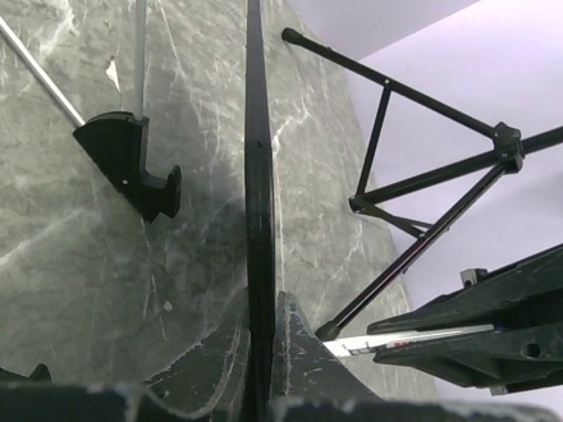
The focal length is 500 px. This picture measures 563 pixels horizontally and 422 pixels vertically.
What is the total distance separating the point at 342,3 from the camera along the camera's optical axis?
2.761 feet

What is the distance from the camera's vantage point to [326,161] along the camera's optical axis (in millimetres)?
684

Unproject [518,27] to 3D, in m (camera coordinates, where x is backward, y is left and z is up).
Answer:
(-0.841, -0.396, 0.305)

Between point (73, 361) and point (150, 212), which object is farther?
point (150, 212)

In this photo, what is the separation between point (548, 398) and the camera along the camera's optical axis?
74.4cm

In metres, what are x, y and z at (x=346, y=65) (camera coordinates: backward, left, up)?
(-0.660, -0.084, 0.187)

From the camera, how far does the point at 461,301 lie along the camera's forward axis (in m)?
0.266

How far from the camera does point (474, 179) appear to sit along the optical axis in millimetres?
842

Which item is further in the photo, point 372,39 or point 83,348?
point 372,39

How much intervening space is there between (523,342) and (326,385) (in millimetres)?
209

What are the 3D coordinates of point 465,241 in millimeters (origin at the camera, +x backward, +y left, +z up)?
(-831, -308, -51)

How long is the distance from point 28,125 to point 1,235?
67 mm

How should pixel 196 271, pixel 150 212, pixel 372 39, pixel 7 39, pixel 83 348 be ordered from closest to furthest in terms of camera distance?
1. pixel 83 348
2. pixel 7 39
3. pixel 150 212
4. pixel 196 271
5. pixel 372 39

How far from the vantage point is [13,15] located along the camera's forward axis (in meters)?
0.286

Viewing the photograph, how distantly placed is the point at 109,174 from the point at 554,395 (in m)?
0.747

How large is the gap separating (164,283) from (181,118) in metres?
0.145

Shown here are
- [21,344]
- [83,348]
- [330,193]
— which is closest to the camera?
[21,344]

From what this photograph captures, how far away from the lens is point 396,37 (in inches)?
36.77

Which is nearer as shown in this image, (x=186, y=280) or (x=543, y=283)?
(x=543, y=283)

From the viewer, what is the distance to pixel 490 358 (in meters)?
0.269

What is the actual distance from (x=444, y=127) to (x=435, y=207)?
144 millimetres

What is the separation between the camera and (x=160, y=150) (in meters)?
0.362

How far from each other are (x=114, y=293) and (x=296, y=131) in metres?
0.385
